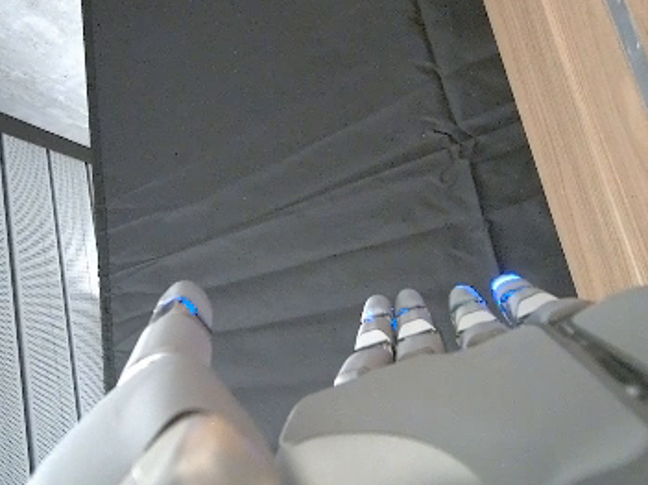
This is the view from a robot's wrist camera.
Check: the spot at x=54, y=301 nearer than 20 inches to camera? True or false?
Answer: False.
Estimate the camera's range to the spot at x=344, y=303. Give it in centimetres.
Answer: It's about 67 centimetres away.
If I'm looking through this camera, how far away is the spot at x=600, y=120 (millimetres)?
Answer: The spot at x=600, y=120 sits about 321 millimetres away.
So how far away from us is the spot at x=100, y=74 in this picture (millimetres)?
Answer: Its depth is about 984 millimetres.
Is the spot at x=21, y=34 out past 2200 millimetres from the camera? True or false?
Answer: False.
